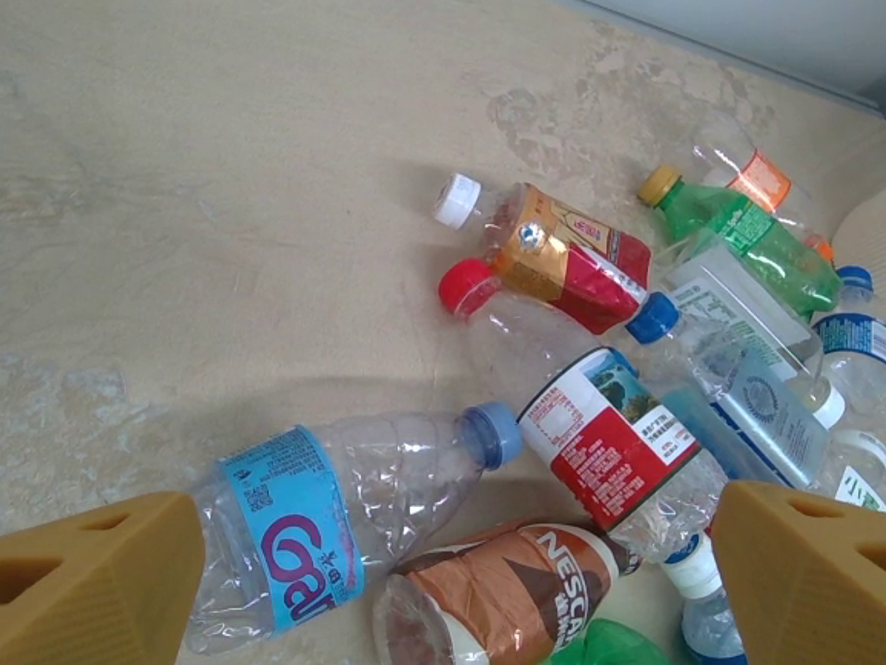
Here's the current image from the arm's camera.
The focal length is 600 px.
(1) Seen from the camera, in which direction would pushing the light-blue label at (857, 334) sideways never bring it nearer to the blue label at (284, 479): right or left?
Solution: Right
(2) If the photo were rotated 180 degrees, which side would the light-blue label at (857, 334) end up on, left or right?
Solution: Left
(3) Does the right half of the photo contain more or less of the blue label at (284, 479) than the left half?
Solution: Less
